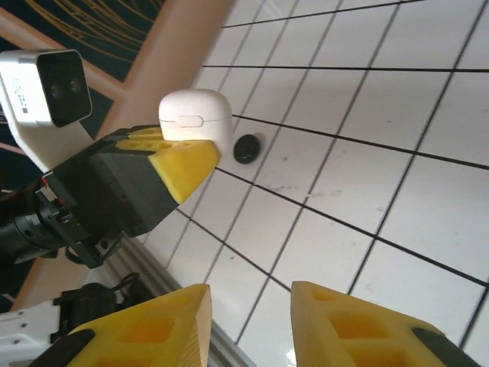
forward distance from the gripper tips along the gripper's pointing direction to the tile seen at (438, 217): 17.7 centimetres.
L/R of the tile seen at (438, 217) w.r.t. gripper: Right.
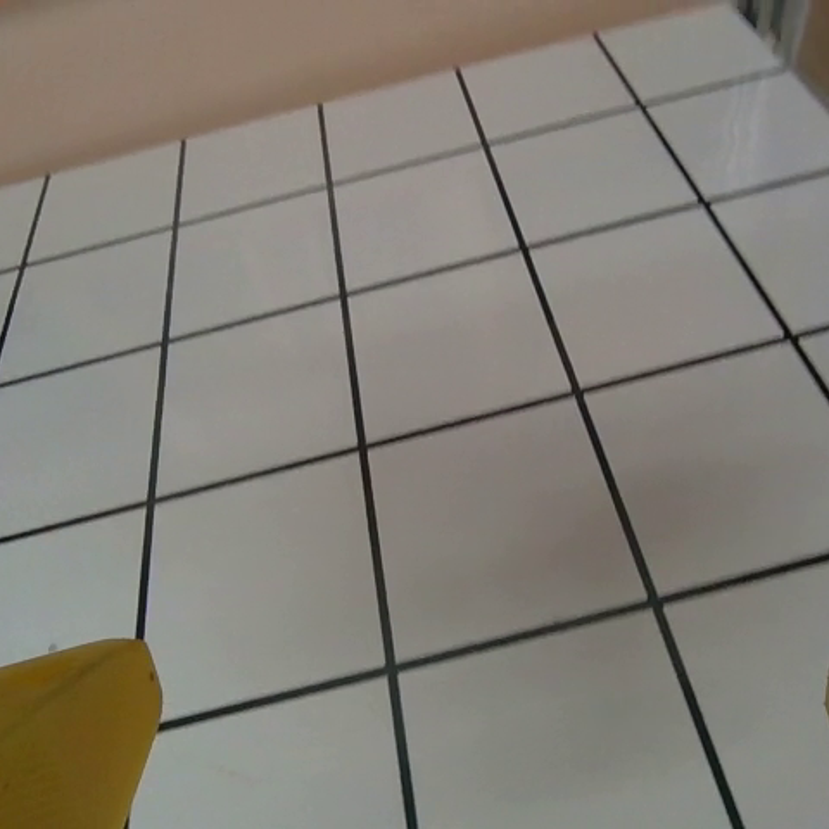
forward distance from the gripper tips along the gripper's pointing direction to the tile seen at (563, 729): 9.1 centimetres.
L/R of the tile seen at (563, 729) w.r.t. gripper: Right.
